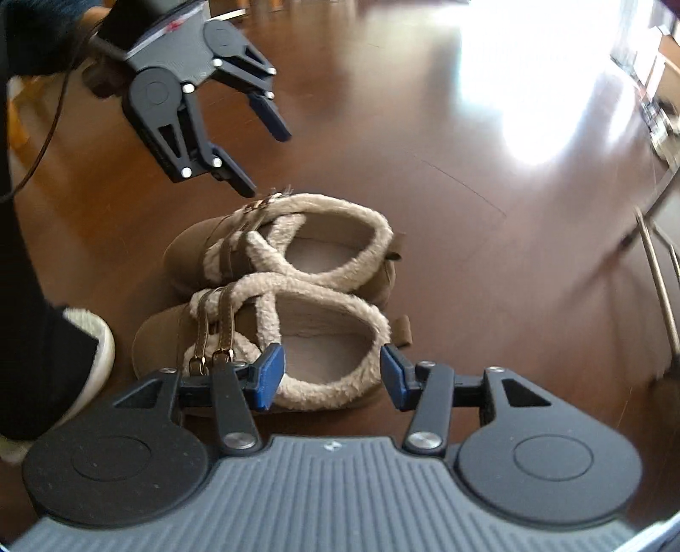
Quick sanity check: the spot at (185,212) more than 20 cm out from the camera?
Yes
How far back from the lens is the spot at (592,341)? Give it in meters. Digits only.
0.250
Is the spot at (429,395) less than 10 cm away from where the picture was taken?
Yes
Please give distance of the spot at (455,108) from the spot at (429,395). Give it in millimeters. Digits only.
561
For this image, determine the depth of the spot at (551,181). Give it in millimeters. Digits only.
378
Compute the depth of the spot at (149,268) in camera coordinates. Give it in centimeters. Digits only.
33.5
